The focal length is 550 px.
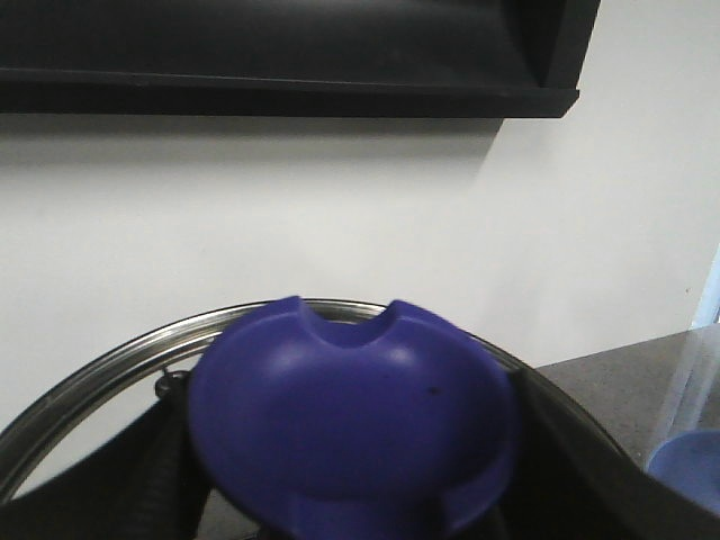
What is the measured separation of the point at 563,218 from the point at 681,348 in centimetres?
29.9

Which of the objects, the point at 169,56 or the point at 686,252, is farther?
the point at 686,252

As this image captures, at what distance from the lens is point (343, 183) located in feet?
1.482

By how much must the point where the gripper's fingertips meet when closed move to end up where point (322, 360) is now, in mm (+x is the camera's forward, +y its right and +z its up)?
(0, -8, 9)

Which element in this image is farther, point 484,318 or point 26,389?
point 484,318

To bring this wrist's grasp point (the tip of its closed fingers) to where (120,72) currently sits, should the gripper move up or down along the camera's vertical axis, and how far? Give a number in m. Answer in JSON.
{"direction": "up", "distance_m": 0.125}

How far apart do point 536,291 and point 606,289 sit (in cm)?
11.3

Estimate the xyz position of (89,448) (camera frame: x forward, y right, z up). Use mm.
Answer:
(72, -35, -26)

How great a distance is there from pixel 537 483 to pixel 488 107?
0.350m

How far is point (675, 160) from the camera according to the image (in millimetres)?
620

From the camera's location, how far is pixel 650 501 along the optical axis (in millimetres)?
75

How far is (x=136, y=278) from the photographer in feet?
1.320

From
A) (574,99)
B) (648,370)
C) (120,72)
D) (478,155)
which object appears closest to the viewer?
(120,72)

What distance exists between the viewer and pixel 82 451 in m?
0.071

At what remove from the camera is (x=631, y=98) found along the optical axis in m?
0.556

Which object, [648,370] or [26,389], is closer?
[26,389]

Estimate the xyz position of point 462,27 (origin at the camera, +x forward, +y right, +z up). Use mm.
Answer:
(403, 74, 159)

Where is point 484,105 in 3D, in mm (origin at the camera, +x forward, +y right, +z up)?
(408, 91, 105)

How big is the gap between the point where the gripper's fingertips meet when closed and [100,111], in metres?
0.254

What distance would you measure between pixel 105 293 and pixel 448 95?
0.916 ft

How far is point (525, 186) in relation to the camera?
54.0 centimetres

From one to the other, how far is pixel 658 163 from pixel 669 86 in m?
0.083

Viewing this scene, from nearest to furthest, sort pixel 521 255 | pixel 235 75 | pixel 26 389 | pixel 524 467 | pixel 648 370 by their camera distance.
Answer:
pixel 524 467
pixel 235 75
pixel 26 389
pixel 521 255
pixel 648 370

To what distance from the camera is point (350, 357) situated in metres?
0.118

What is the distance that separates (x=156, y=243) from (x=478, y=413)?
13.35 inches

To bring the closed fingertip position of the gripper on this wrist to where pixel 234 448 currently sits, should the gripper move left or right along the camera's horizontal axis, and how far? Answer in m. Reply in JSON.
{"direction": "left", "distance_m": 0.021}

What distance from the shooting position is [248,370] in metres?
0.109
